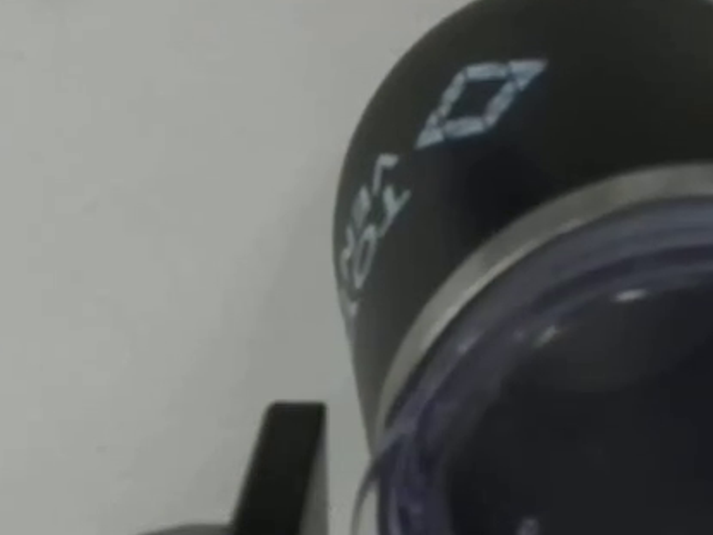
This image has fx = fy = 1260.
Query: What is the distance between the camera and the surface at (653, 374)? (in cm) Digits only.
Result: 15.7
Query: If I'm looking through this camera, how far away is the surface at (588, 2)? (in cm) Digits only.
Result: 19.9
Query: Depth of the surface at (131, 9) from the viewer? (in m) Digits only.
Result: 0.241
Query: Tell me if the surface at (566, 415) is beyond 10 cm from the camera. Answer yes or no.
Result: yes
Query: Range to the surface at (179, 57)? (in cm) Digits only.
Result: 24.6
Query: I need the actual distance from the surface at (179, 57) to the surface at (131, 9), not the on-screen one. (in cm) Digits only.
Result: 1.2
